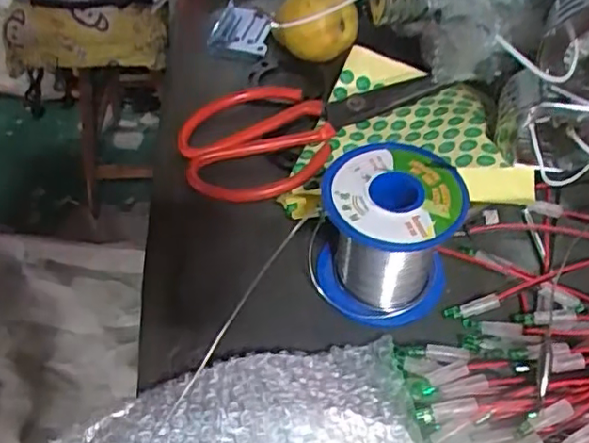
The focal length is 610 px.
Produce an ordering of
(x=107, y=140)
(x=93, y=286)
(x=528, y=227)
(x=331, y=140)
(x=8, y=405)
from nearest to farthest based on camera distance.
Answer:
(x=528, y=227)
(x=331, y=140)
(x=8, y=405)
(x=93, y=286)
(x=107, y=140)

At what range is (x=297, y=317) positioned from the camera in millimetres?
297

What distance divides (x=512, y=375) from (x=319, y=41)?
0.274 metres

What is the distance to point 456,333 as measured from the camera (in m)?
0.303

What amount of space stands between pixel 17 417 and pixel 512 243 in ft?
3.446

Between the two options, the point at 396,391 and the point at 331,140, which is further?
the point at 331,140

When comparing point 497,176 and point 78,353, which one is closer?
point 497,176

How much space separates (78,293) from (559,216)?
1.097 m

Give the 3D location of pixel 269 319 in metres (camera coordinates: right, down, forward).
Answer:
(-0.012, 0.048, 0.295)

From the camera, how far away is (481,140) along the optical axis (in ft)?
1.114

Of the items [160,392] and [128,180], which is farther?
[128,180]

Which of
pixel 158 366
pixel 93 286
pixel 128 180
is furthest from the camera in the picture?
pixel 128 180

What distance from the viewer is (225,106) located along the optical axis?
0.418m

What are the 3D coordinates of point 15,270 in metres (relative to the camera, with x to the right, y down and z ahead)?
(-0.623, 0.108, 1.358)

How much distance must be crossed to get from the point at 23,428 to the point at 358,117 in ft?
3.163

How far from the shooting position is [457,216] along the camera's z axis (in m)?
0.268

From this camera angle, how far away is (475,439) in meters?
0.255

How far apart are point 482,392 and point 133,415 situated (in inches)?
5.87

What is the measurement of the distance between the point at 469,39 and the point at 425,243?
6.77 inches

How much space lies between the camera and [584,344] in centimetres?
27.6

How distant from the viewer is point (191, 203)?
35.9 cm

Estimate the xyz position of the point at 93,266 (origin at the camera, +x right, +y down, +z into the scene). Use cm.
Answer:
(-42.2, 9.4, 127.9)

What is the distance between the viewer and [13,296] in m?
1.315
